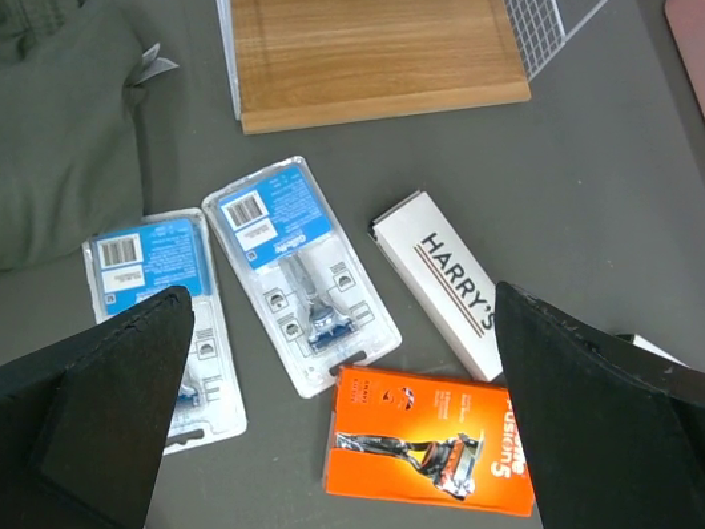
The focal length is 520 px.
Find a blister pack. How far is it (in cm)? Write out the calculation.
Position in the image: (323, 315)
Opposite edges: (250, 176), (347, 360)
Size in pixels = sqrt((347 - 250)^2 + (360 - 176)^2) = 208 px
Physical size ≈ 18.5 cm
Depth = focal length * physical size / size in pixels = 520 * 18.5 / 208 = 46.2 cm
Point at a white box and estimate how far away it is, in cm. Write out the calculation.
Position in the image: (413, 233)
Opposite edges: (423, 307), (479, 267)
Size in pixels = sqrt((479 - 423)^2 + (307 - 267)^2) = 69 px
Physical size ≈ 6.0 cm
Depth = focal length * physical size / size in pixels = 520 * 6.0 / 69 = 45.2 cm
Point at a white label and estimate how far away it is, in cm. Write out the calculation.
Position in the image: (116, 279)
Opposite edges: (102, 283), (143, 275)
Size in pixels = sqrt((143 - 102)^2 + (283 - 275)^2) = 42 px
Physical size ≈ 3.3 cm
Depth = focal length * physical size / size in pixels = 520 * 3.3 / 42 = 40.9 cm
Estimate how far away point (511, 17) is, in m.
0.540
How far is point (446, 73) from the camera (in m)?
0.515
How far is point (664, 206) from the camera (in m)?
0.532
